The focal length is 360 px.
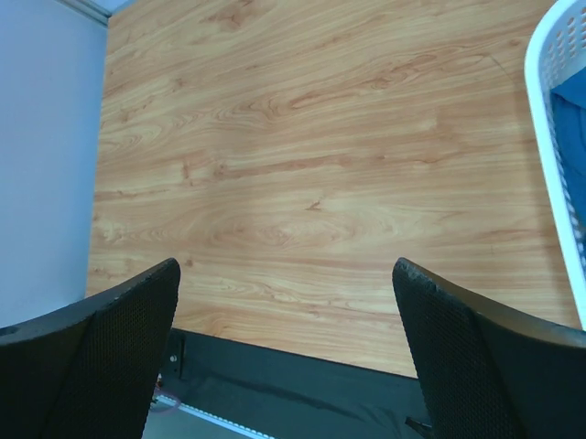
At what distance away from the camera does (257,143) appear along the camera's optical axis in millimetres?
562

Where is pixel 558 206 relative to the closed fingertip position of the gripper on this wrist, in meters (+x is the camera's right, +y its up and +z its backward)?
(0.210, 0.029, -0.123)

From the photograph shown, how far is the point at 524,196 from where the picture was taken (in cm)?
35.7

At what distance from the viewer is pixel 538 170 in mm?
352

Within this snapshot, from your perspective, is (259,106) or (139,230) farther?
(139,230)

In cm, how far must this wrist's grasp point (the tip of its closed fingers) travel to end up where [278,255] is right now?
37.2

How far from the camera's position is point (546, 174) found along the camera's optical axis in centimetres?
27.8

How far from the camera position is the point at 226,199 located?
0.586m

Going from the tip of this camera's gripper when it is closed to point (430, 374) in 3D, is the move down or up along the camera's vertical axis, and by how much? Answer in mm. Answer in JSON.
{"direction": "down", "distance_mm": 30}

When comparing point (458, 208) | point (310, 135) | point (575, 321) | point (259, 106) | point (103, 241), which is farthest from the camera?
point (103, 241)

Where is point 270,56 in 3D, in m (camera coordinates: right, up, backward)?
(-0.029, 0.259, -0.564)

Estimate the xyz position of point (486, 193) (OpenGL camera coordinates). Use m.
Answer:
(0.212, 0.026, -0.377)

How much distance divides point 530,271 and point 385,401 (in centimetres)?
21.6

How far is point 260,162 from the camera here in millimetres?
554

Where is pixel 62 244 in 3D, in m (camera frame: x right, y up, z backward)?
(-0.527, -0.062, -0.818)

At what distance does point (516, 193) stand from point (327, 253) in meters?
0.228

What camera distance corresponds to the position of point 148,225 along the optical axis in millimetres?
696

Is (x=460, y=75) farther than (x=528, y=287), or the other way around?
(x=460, y=75)

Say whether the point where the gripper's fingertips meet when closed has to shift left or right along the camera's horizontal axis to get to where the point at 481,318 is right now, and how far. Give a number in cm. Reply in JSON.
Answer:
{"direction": "right", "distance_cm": 4.8}

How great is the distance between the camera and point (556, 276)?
337 mm

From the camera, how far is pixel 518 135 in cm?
36.5

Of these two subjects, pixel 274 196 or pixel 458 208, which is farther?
pixel 274 196

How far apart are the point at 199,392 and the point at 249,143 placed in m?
0.415

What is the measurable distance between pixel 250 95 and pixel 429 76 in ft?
0.926

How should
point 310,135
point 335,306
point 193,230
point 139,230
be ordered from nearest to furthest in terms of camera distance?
point 335,306 < point 310,135 < point 193,230 < point 139,230

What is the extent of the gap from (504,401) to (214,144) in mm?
593

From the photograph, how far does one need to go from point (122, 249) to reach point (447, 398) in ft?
2.472
